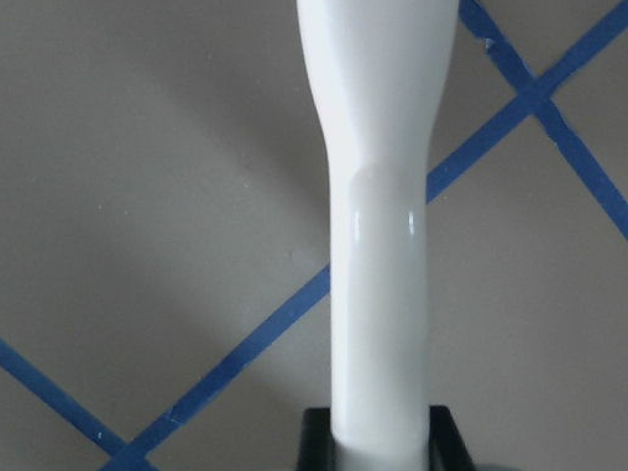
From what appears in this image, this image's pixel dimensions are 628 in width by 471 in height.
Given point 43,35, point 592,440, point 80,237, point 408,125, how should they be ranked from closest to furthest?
1. point 408,125
2. point 43,35
3. point 80,237
4. point 592,440

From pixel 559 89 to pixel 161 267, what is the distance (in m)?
0.181

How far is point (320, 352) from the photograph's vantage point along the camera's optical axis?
25.6cm

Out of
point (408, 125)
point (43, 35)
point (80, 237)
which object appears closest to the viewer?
point (408, 125)

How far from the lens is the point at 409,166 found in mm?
132

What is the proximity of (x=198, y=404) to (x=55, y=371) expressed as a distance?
0.063 metres

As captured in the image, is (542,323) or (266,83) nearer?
(266,83)

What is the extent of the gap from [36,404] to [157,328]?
0.212ft

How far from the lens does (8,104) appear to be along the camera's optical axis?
0.223 meters

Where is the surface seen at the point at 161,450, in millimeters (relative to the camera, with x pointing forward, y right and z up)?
(265, -70, -98)

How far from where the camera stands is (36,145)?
8.97 inches

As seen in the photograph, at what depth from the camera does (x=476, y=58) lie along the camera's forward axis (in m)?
0.226

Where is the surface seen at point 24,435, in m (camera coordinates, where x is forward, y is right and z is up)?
(0.260, -0.129, -0.089)

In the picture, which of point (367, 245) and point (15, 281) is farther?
point (15, 281)

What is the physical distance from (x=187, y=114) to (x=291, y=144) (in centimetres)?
4.2

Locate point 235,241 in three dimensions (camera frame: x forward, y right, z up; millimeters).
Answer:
(241, -33, -3)

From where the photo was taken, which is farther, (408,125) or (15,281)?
(15,281)

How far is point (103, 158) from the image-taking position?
0.230m

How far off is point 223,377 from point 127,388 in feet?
0.137

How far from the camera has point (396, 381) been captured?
132 millimetres

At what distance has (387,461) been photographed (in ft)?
0.431

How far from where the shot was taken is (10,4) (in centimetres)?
21.4

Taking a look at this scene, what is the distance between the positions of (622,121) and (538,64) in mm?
45
